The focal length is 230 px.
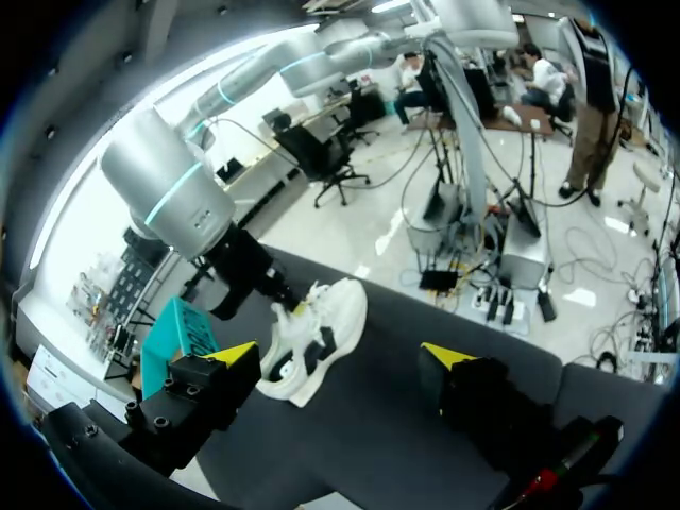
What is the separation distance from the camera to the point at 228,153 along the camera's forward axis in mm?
2658

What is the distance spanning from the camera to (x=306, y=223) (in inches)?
92.40

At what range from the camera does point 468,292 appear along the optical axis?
98.4cm

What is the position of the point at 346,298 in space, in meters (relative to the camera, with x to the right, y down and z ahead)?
(0.012, 0.071, 0.426)

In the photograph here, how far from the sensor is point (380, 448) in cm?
26.2

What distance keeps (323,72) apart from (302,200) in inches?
97.63

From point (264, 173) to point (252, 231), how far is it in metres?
1.004

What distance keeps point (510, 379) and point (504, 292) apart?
792 millimetres

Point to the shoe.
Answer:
(313, 340)

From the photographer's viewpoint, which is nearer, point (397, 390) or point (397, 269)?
point (397, 390)

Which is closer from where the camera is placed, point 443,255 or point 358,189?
point 443,255

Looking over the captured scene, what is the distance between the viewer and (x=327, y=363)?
0.392 m

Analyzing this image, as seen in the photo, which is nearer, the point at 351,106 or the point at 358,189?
the point at 358,189

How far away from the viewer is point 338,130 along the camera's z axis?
1.832 meters

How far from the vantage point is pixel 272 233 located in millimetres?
2599

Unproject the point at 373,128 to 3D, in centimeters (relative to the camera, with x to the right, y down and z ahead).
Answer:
(61.0, -248.5, 364.7)

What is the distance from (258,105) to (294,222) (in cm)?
213.5

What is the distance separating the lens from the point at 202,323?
650 millimetres
